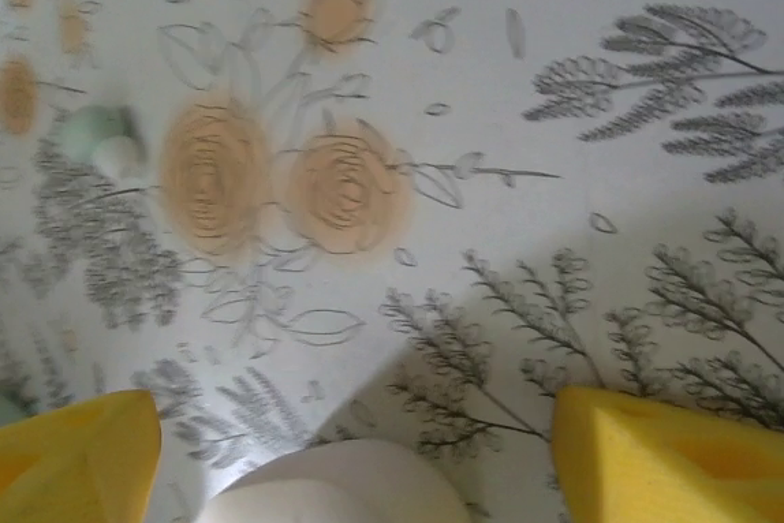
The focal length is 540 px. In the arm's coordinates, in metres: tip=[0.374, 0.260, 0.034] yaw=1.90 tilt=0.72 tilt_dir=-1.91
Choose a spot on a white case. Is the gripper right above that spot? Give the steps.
White case: pixel (340, 497)
Where the gripper would land: (411, 380)
Gap right in the picture: about -0.004 m
Gap up in the picture: about -0.017 m
Picture right, in the arm's axes = (cos(yaw), sin(yaw)) = (cos(1.90), sin(1.90)) = (-0.323, 0.946)
Picture up, in the arm's axes = (-sin(yaw), cos(yaw)) = (-0.946, -0.323)
Move = gap right * picture right + gap up * picture up = -0.004 * (-0.323, 0.946) + (-0.017) * (-0.946, -0.323) = (0.017, 0.002) m
New position = tip + move = (0.374, 0.260) + (0.017, 0.002) = (0.391, 0.262) m
Distance to move = sqrt(0.017^2 + 0.002^2) = 0.017 m
Lined up (within 0.02 m)? 0.017 < 0.02, so yes
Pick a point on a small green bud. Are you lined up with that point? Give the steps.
Small green bud: pixel (100, 135)
Where the gripper would land: (411, 380)
Gap right in the picture: about -0.088 m
Gap up in the picture: about 0.057 m
Picture right, in the arm's axes = (cos(yaw), sin(yaw)) = (cos(1.90), sin(1.90)) = (-0.323, 0.946)
Picture up, in the arm's axes = (-sin(yaw), cos(yaw)) = (-0.946, -0.323)
Move = gap right * picture right + gap up * picture up = -0.088 * (-0.323, 0.946) + 0.057 * (-0.946, -0.323) = (-0.025, -0.102) m
New position = tip + move = (0.374, 0.260) + (-0.025, -0.102) = (0.349, 0.158) m
Distance to move = sqrt((-0.025)^2 + (-0.102)^2) = 0.105 m
Lined up (within 0.02 m)? 0.105 >= 0.02, so no
